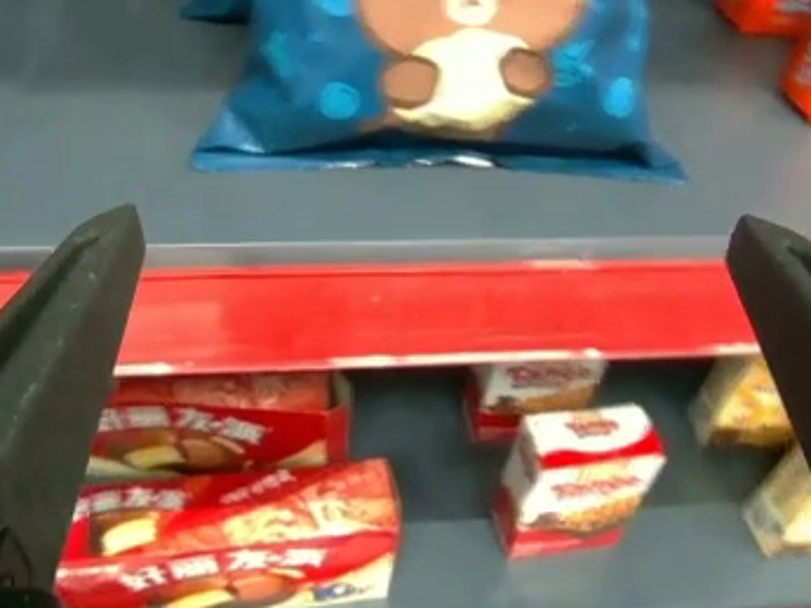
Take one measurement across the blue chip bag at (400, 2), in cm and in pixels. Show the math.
True span ~ 14.7 cm
Endpoints: (255, 0), (646, 8)
Apparent span = sqrt((646 - 255)**2 + (8 - 0)**2) = 391 px
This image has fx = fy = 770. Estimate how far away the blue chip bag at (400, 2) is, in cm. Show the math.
Depth = focal length * true span / apparent span = 770 * 14.7 / 391 = 28.9 cm
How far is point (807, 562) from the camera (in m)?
0.673
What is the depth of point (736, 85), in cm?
40.0
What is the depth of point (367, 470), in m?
0.528
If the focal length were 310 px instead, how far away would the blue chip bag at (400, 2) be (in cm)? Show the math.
Depth = focal length * true span / apparent span = 310 * 14.7 / 391 = 11.7 cm
